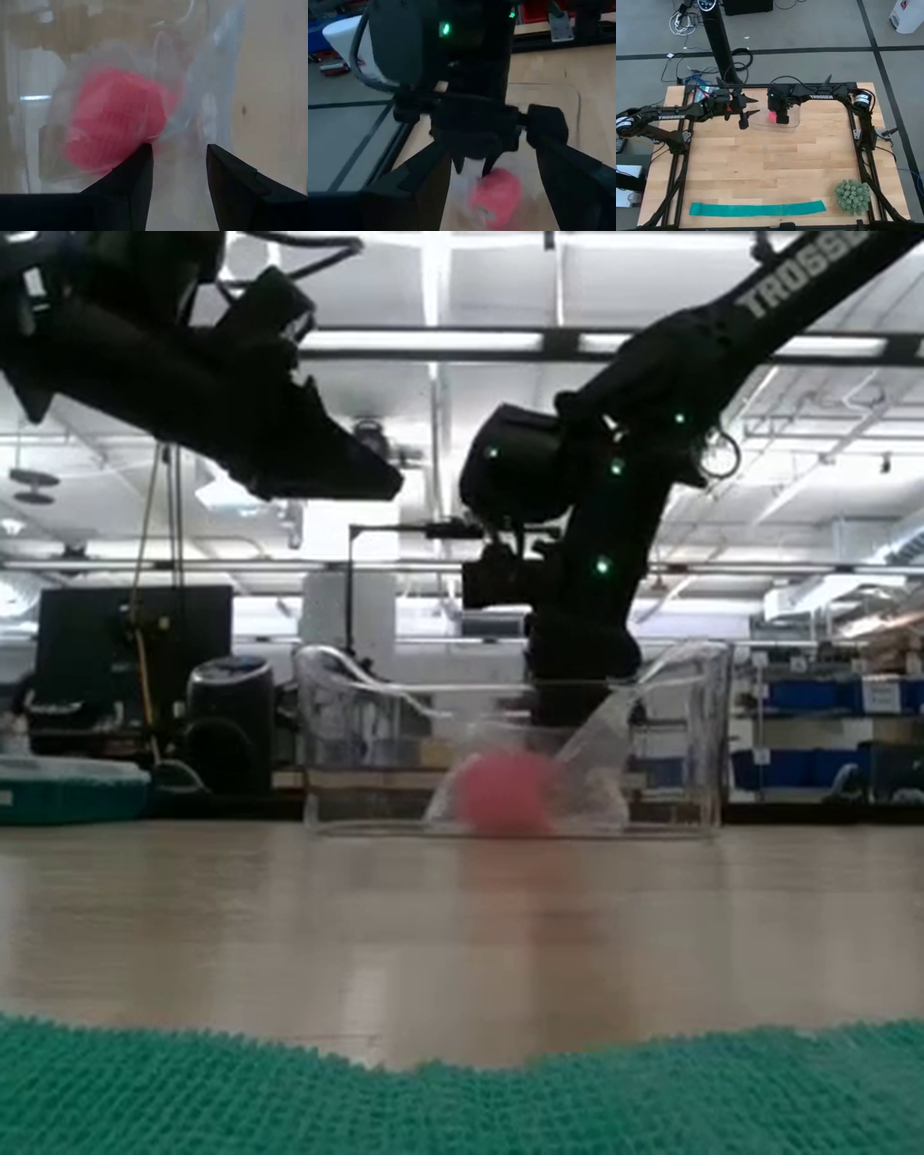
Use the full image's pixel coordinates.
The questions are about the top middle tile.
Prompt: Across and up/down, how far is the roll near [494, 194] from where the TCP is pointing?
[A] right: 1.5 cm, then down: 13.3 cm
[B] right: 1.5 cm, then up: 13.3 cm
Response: [A]

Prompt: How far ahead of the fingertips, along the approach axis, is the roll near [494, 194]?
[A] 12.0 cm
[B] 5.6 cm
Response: [A]

